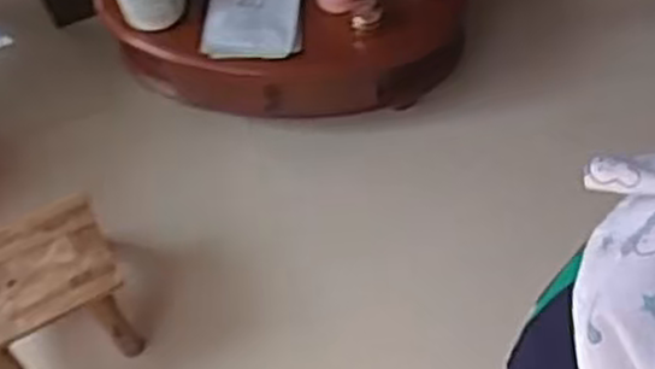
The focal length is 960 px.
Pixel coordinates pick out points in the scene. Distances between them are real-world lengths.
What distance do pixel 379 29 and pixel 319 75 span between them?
0.381ft

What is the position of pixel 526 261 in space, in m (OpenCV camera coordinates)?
(0.314, 0.120, 1.503)

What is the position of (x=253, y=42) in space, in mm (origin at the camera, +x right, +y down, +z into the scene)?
(-110, -211, 1443)

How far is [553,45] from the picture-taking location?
5.275ft

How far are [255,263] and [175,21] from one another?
1.291ft

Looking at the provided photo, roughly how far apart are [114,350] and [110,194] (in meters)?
0.339

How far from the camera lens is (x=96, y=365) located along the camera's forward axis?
145.2cm

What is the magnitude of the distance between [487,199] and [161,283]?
1.734 ft

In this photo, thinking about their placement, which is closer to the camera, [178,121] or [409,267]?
[409,267]

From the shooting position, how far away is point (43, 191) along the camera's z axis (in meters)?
1.661

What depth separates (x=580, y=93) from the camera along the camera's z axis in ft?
5.131

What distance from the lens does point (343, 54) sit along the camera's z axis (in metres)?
1.465

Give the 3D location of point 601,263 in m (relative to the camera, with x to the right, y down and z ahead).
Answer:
(0.145, 0.042, 0.503)

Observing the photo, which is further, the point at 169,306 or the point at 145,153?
the point at 145,153

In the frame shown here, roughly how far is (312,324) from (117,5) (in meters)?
0.564

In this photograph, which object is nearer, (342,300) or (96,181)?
(342,300)

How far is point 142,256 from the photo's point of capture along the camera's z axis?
4.944 ft

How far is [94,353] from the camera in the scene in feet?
4.772

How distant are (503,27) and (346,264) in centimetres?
49.3

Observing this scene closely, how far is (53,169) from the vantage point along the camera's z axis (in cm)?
166.6

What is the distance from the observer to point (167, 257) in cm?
152.1
